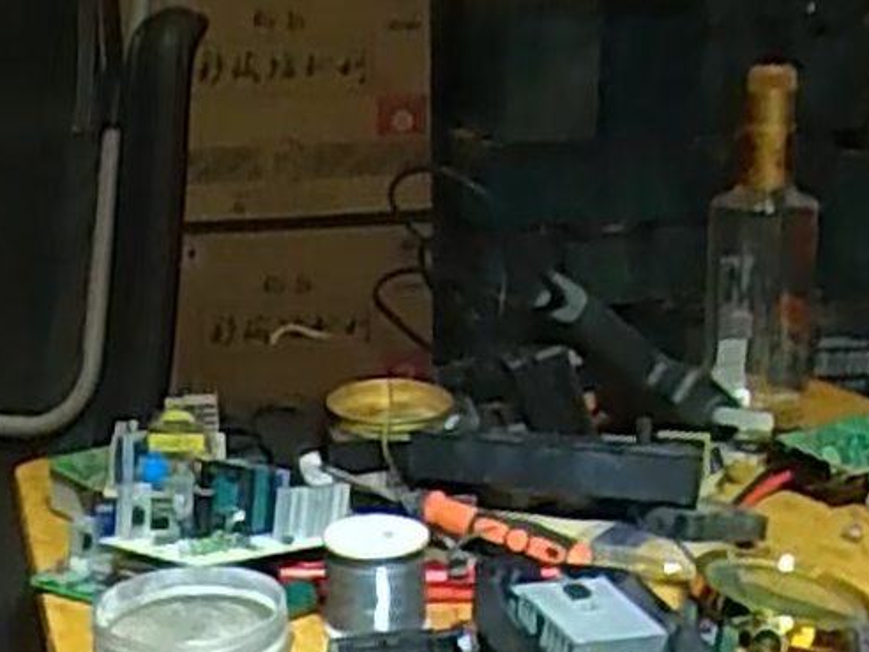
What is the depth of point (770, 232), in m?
0.89
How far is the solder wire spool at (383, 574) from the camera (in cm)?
68.2
